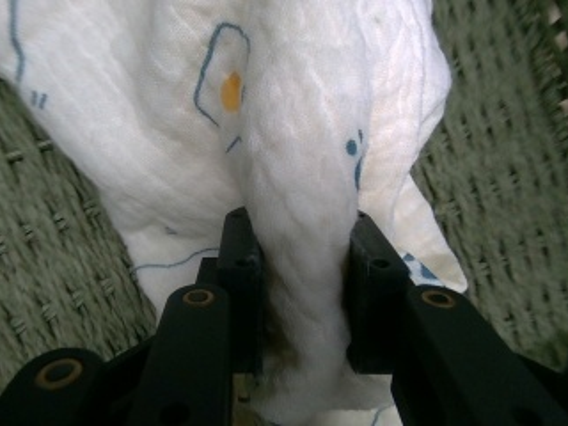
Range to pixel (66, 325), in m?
0.124 m
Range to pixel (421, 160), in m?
0.149 m
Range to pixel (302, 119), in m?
0.078 m
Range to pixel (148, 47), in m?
0.088 m
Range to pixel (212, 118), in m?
0.091 m
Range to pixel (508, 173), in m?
0.158 m
